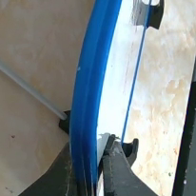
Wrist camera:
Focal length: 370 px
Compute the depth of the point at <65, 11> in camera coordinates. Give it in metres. 0.299 m or so.
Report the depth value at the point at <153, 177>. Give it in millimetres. It's about 368 mm away.
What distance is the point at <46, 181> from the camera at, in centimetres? About 10.6 cm from the camera.
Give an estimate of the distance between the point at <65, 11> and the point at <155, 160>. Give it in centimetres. That's roughly 17.4 cm.
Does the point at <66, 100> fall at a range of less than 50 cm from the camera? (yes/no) yes
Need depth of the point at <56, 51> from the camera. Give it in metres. Roughly 0.282 m from the viewpoint.
